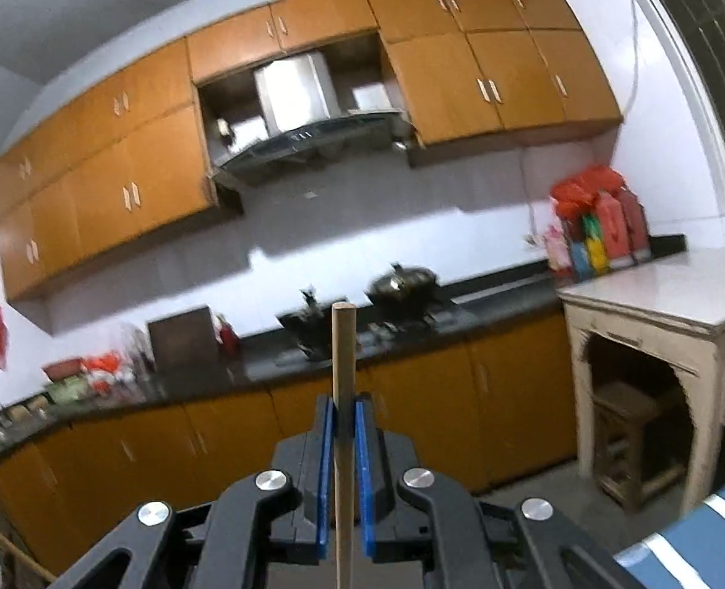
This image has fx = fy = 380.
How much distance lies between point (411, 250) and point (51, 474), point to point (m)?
2.10 m

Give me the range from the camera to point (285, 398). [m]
1.38 m

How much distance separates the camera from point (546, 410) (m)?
1.37 m

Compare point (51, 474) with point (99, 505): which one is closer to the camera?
point (51, 474)

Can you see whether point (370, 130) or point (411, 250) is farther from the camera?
point (411, 250)

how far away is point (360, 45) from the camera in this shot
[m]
1.57 m

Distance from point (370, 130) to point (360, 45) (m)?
0.52 m

